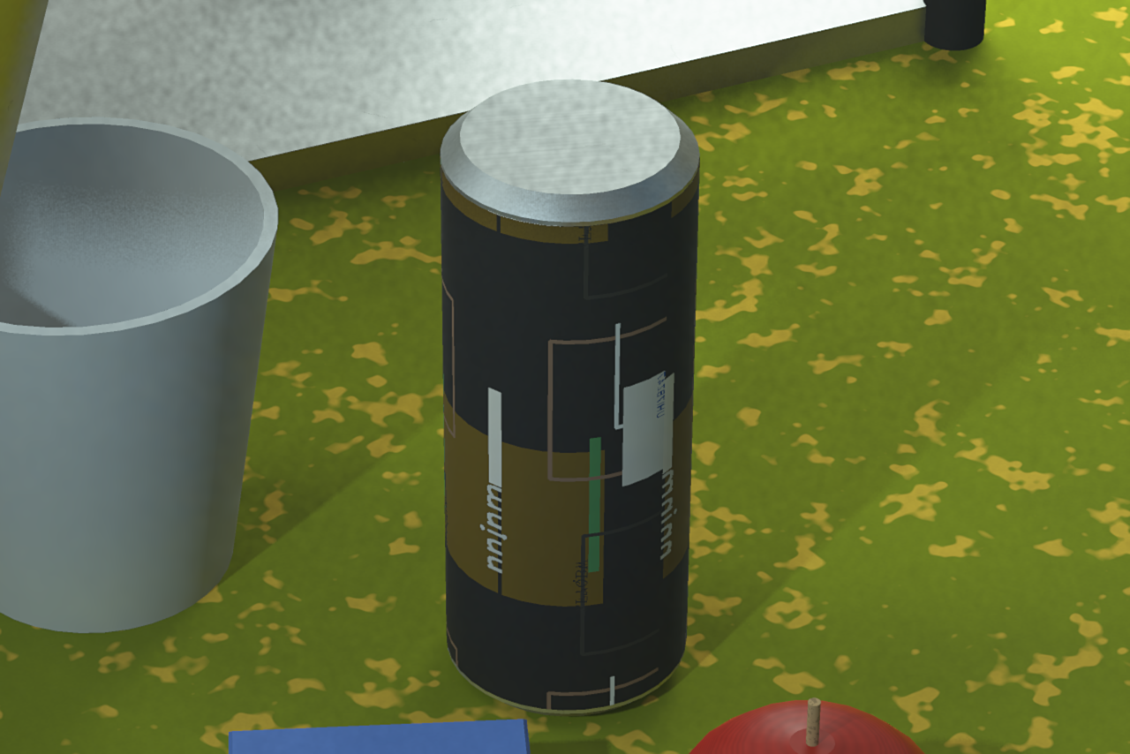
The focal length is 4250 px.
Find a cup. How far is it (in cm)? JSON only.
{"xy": [132, 394], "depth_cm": 90.2}
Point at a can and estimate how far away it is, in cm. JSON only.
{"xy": [568, 393], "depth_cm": 87.1}
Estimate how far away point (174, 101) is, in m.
1.115
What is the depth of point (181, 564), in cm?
94.5
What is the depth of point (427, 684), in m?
0.934
